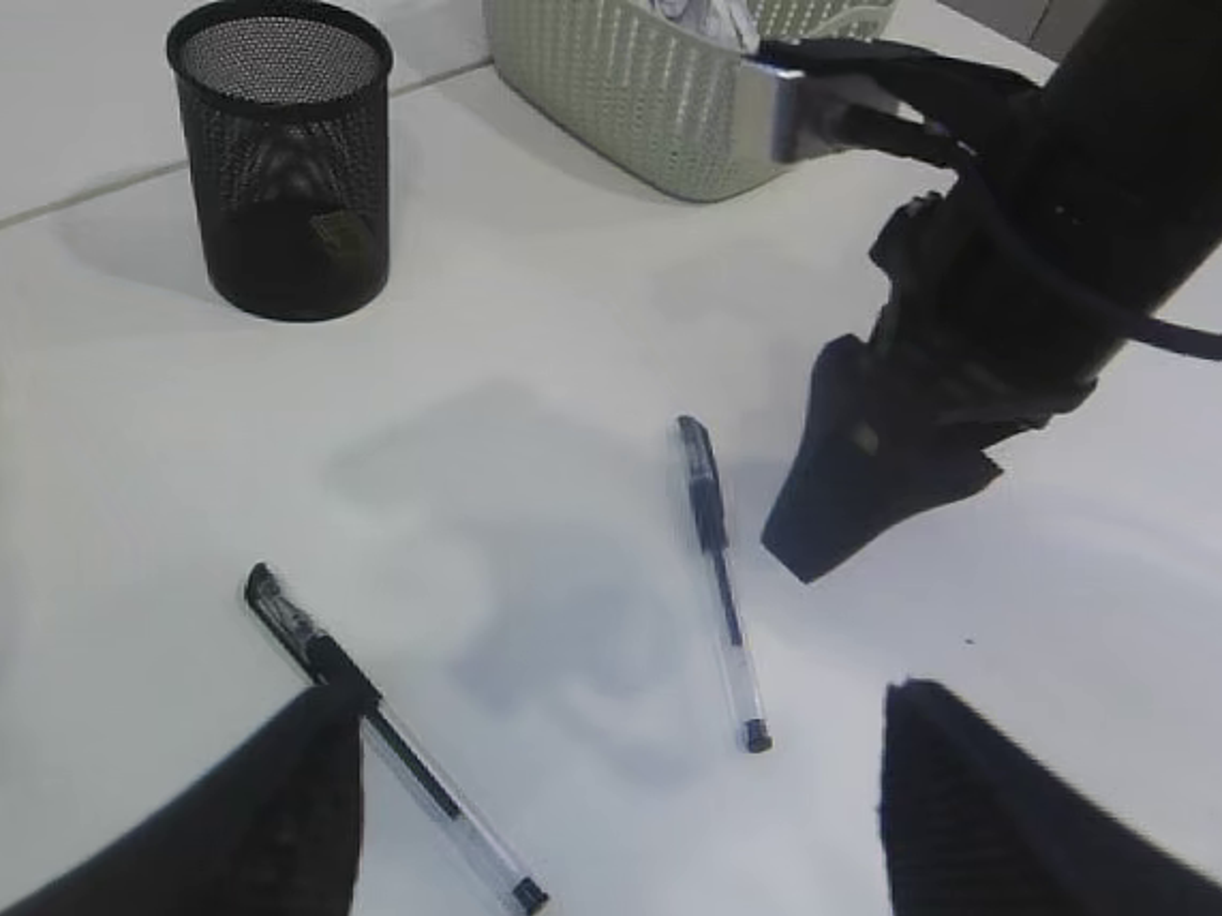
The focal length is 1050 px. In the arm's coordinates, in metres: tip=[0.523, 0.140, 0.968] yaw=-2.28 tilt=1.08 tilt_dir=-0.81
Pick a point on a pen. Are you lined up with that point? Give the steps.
Pen: pixel (705, 491)
Where the gripper would land if lowered straight down: below the picture
Offset right in the picture ~ 0.074 m
Offset up in the picture ~ 0.215 m
Picture right, in the arm's axes = (cos(yaw), sin(yaw)) = (cos(-2.28), sin(-2.28)) = (-0.651, -0.759)
Picture up, in the arm's axes = (-sin(yaw), cos(yaw)) = (0.759, -0.651)
Move = offset right * picture right + offset up * picture up = 0.074 * (-0.651, -0.759) + 0.215 * (0.759, -0.651) = (0.115, -0.196) m
Goal = tip + move = (0.523, 0.140) + (0.115, -0.196) = (0.638, -0.056) m
Length of the move = sqrt(0.115**2 + (-0.196)**2) = 0.227 m
Lined up (within 0.02 m)? 0.227 >= 0.02, so no
